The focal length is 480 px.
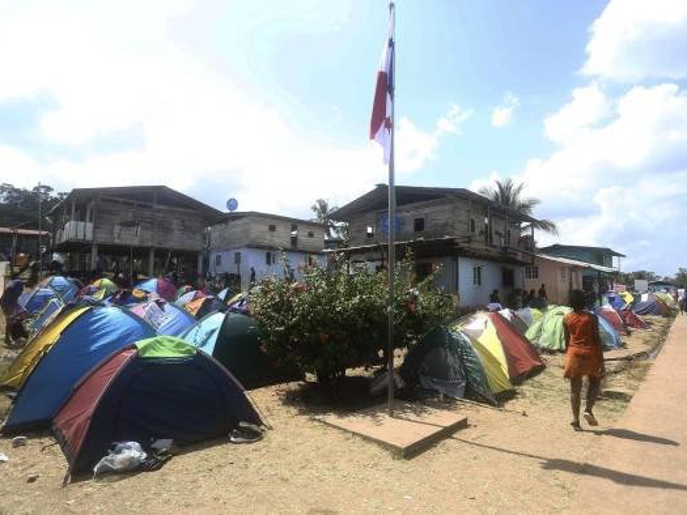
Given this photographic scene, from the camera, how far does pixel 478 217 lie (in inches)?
985

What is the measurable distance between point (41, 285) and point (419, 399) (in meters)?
15.9

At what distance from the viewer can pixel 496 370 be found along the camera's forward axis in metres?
8.15

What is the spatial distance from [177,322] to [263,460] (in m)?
5.77

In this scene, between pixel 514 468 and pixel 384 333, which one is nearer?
pixel 514 468

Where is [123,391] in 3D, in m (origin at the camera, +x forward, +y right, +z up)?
(5.25, -2.35, -1.44)

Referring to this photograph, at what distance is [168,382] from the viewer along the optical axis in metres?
5.55

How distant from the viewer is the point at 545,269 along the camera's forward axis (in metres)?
29.2

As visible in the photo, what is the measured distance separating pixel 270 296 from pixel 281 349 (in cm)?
82

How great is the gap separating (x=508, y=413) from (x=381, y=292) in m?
2.55

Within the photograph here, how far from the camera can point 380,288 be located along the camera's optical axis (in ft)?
24.4

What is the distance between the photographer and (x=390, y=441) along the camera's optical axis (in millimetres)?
5350

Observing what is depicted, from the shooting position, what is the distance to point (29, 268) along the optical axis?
29.0 metres

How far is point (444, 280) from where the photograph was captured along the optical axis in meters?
21.7

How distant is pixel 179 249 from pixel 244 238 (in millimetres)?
5399

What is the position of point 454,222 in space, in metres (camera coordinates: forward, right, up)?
(23.01, 5.35, 1.67)

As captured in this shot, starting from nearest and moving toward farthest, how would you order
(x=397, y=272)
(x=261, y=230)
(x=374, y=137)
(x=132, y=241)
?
1. (x=374, y=137)
2. (x=397, y=272)
3. (x=132, y=241)
4. (x=261, y=230)

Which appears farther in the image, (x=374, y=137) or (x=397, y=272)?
(x=397, y=272)

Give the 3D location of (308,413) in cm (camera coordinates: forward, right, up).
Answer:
(677, -49, -219)

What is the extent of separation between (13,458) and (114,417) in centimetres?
116

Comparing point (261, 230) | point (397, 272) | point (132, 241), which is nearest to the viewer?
point (397, 272)

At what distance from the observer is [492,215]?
2661cm

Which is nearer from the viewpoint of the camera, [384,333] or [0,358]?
[384,333]
